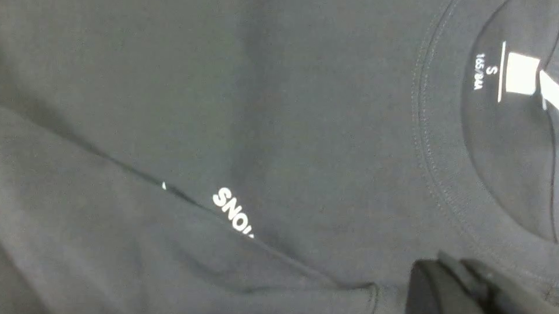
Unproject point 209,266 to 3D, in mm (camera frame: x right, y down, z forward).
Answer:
(-30, 47, 223)

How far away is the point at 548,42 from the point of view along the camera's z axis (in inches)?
9.70

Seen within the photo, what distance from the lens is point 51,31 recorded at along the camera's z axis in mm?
219

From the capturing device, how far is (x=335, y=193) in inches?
9.06

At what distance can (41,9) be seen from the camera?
8.61 inches

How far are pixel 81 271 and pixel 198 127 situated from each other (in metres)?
0.080

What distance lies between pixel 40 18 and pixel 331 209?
148mm

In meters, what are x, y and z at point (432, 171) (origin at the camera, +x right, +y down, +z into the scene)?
(0.067, 0.006, 0.235)

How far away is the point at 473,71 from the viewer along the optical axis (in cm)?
24.4

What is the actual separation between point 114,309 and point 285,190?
0.296 feet

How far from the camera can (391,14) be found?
0.233m

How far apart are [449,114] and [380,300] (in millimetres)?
86

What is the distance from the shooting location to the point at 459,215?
0.236 m

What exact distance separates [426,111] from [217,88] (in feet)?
0.300

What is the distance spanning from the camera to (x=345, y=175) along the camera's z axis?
9.08 inches

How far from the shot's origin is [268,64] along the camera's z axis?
22.8 cm

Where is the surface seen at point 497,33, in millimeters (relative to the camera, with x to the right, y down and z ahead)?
(98, -56, 246)

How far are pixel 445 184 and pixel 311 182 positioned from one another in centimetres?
5.9
